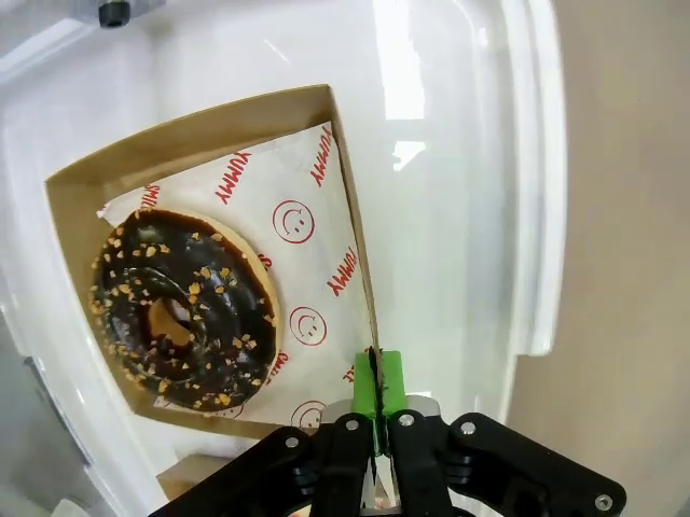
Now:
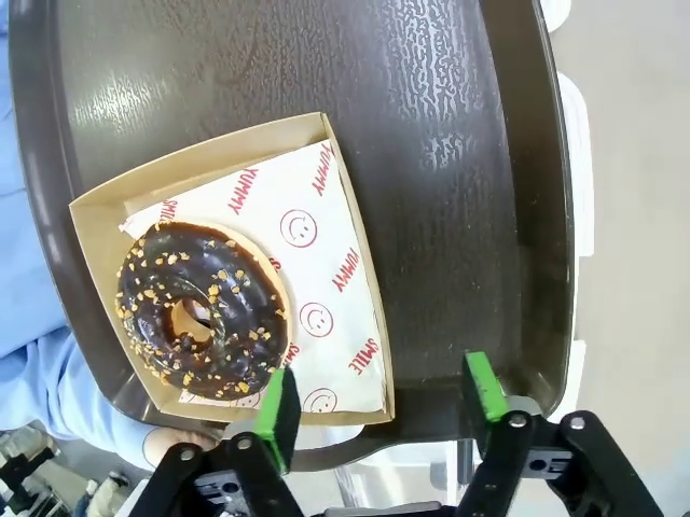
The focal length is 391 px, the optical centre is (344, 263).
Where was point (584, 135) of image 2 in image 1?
[549, 63]
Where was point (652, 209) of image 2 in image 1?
[674, 242]
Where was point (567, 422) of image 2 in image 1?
on the gripper
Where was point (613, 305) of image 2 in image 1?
[581, 416]
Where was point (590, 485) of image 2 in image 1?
on the gripper
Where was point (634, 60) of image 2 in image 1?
out of view
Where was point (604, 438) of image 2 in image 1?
on the gripper
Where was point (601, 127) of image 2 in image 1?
[582, 63]
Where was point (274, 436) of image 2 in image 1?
on the gripper
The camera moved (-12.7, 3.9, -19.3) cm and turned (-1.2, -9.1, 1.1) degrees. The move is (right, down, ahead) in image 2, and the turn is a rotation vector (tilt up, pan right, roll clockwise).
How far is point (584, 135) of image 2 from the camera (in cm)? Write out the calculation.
In image 1: (549, 63)
Lens distortion: too large to triangulate
Depth by eye ≈ 29.4 cm
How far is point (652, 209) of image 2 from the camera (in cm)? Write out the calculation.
In image 1: (674, 242)
Lens distortion: too large to triangulate
Depth by eye ≈ 31.7 cm
